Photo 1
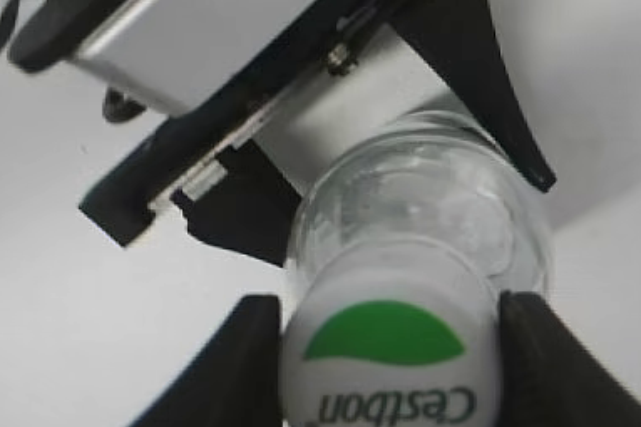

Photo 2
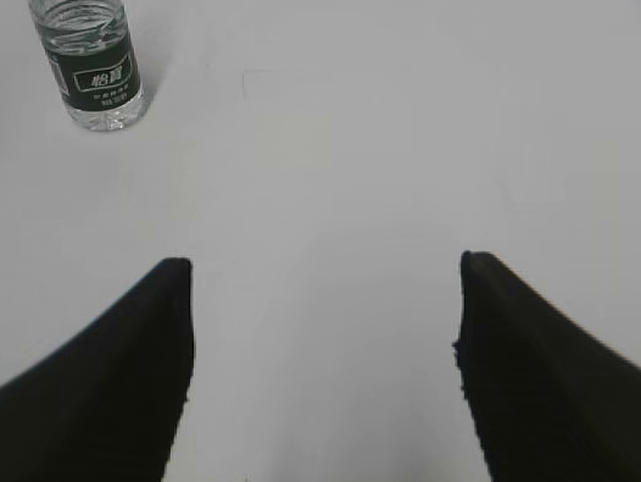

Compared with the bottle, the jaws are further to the right in the image.
